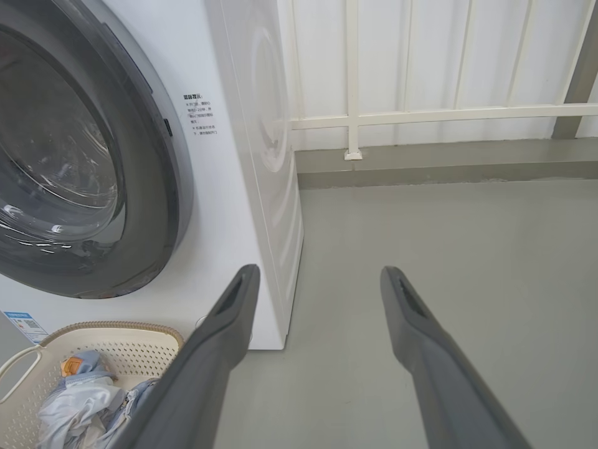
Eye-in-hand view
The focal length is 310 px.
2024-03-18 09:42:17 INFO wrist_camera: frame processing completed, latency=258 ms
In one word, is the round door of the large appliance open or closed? Closed
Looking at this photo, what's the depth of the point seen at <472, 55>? 1000 millimetres.
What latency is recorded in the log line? The recorded latency is 258 ms.
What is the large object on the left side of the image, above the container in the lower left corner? The object is a front-loading washing machine.
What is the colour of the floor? The floor is grey.
